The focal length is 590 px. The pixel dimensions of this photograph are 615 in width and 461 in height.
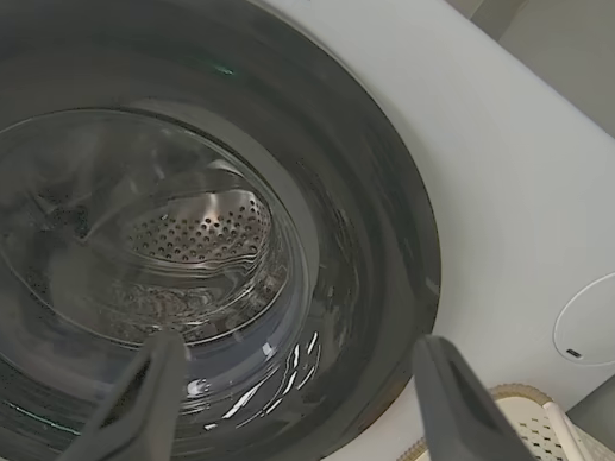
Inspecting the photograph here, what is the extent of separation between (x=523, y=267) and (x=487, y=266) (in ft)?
0.103

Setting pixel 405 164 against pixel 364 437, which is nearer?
pixel 405 164

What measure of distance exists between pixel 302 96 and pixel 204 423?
0.318 meters

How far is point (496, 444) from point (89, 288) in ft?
1.635

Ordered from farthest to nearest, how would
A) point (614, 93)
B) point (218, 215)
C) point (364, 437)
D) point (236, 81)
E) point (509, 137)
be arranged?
1. point (614, 93)
2. point (364, 437)
3. point (218, 215)
4. point (509, 137)
5. point (236, 81)

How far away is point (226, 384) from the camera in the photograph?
1.766 feet

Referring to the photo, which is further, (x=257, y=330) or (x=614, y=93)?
(x=614, y=93)

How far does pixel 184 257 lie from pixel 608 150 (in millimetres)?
343

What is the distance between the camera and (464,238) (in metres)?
0.467

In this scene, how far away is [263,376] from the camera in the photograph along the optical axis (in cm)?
51.4

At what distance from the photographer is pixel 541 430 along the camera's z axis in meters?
0.537

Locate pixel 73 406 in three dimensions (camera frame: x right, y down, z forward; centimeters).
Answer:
(-21.4, 16.1, 52.3)

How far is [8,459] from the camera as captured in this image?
511 mm

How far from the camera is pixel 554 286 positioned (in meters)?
0.502

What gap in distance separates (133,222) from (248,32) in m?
0.225

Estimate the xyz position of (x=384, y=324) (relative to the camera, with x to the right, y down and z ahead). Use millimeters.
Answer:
(58, 72, 454)

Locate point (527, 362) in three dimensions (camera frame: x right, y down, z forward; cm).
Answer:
(19.9, 12.1, 54.5)

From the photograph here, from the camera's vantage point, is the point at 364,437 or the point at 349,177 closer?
the point at 349,177

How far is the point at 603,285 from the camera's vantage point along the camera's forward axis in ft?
1.654

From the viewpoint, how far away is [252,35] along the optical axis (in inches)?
12.91

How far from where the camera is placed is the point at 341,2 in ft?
1.211

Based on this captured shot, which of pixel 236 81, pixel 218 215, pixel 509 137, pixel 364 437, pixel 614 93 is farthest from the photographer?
pixel 614 93

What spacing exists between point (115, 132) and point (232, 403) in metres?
0.254
